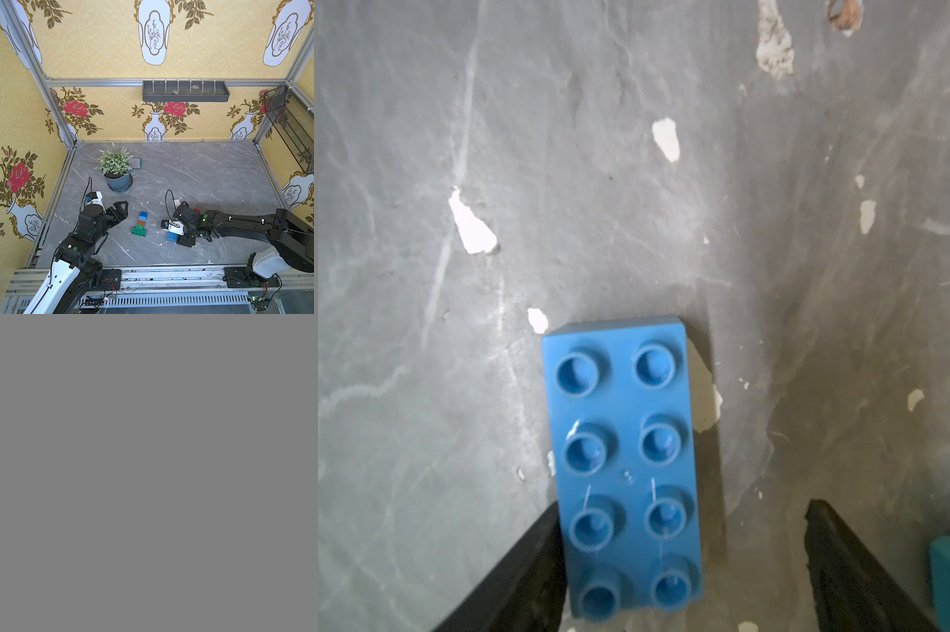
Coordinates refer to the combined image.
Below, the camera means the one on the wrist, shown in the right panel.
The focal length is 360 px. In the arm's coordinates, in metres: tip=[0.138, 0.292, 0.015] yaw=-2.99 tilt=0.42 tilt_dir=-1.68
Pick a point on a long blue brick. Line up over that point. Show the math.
Long blue brick: pixel (624, 464)
Where the gripper would land: (686, 520)
Offset right in the image: about -0.016 m
Offset up in the image: about 0.019 m
Image right, in the arm's axes = (cos(yaw), sin(yaw)) = (cos(-2.99), sin(-2.99)) = (-0.989, -0.151)
Image up, in the arm's axes = (-sin(yaw), cos(yaw)) = (0.151, -0.989)
Move = offset right * image right + offset up * image up = -0.016 * (-0.989, -0.151) + 0.019 * (0.151, -0.989) = (0.019, -0.016) m
Goal = tip + move = (0.138, 0.292) + (0.019, -0.016) = (0.157, 0.276) m
Length of the move = sqrt(0.019^2 + (-0.016)^2) = 0.025 m
Already lined up (within 0.02 m)? 0.025 >= 0.02, so no
